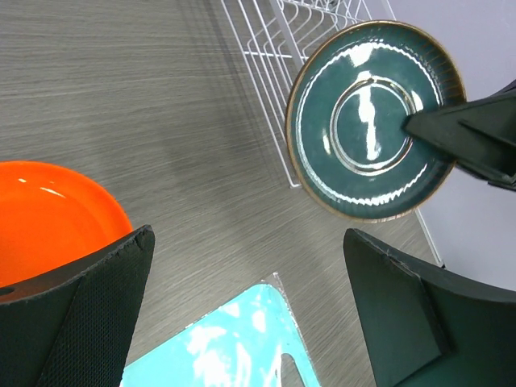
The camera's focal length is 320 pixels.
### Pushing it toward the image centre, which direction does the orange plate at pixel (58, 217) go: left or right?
right

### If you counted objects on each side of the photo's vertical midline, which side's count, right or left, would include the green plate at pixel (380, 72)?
right

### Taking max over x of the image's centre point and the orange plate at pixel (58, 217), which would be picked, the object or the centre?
the centre

